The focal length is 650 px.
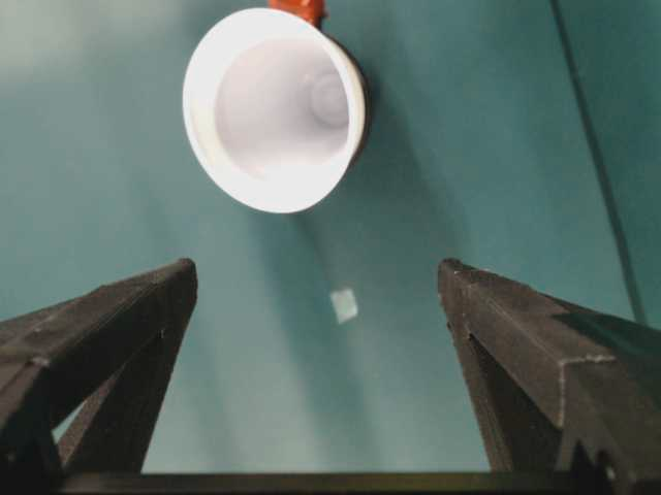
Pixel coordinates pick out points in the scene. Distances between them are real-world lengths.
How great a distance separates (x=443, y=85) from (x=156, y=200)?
0.170 m

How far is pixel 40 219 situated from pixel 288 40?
7.29 inches

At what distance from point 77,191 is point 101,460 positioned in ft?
1.009

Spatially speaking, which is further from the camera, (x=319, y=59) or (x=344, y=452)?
(x=344, y=452)

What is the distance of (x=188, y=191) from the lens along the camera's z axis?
360 millimetres

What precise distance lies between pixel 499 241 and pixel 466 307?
25.7 cm

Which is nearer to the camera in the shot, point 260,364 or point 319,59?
point 319,59

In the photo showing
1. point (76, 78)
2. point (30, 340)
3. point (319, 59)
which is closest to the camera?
point (30, 340)

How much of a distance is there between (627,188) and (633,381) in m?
0.316

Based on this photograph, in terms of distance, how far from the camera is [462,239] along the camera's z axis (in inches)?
14.07

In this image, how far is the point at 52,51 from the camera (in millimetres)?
351

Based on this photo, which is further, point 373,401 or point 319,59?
point 373,401

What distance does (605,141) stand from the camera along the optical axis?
1.133ft

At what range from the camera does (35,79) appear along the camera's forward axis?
0.354 meters

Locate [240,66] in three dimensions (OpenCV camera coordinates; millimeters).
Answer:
(-46, -94, 286)

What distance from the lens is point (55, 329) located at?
0.075 metres

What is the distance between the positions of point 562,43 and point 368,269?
0.159 meters

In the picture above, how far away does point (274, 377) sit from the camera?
375 millimetres

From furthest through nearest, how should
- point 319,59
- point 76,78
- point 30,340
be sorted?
point 76,78, point 319,59, point 30,340

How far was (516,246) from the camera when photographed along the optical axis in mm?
356

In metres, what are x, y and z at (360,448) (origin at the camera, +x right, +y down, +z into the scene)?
(0.010, 0.100, 0.379)

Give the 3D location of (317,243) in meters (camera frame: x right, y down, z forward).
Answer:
(-0.015, -0.019, 0.362)

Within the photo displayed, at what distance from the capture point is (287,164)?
309 mm
